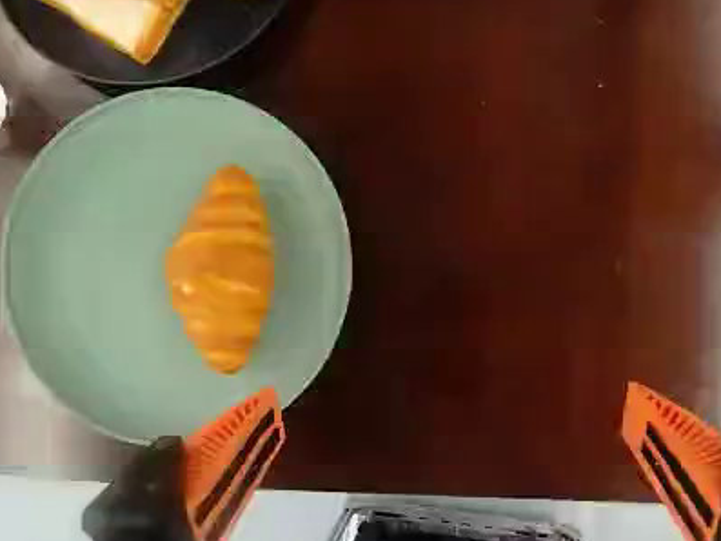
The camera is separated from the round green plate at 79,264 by 36.3 centimeters.
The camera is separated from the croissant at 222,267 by 30.4 centimeters.
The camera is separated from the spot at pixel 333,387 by 32.7 centimeters.
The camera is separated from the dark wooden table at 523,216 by 30.7 centimeters.
